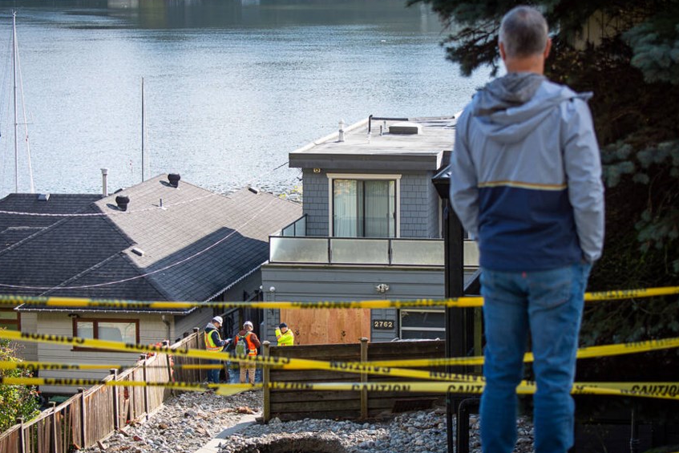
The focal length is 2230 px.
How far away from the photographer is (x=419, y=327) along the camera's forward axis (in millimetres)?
52245

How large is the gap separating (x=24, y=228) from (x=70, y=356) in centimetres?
1505

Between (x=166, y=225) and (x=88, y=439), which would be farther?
(x=166, y=225)

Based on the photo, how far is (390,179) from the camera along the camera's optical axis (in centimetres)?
5510

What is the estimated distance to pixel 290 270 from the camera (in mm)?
52559

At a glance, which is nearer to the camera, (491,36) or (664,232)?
(664,232)

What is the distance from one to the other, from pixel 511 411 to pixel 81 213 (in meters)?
60.5

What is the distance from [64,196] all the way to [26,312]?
2007 cm

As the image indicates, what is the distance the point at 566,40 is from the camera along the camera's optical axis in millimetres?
17255

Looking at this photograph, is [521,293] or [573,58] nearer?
[521,293]

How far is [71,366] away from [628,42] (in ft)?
18.0

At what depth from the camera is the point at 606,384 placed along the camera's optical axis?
46.3ft

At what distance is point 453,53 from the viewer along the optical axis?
1861 centimetres

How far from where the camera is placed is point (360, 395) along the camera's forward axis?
3762 cm

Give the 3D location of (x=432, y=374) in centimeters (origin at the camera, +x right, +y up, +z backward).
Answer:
(53, -85, -1270)

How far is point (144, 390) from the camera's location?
4105cm

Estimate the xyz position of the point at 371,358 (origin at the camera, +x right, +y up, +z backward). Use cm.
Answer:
(55, -228, -3840)

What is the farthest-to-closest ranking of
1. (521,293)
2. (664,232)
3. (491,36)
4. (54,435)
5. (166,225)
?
(166,225) → (54,435) → (491,36) → (664,232) → (521,293)

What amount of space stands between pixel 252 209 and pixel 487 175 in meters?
68.5

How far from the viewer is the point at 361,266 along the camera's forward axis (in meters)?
52.4

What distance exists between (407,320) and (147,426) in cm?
1422

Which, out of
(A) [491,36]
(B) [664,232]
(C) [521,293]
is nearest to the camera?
(C) [521,293]

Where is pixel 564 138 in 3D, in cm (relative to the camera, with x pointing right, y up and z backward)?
(95, 37, -940)
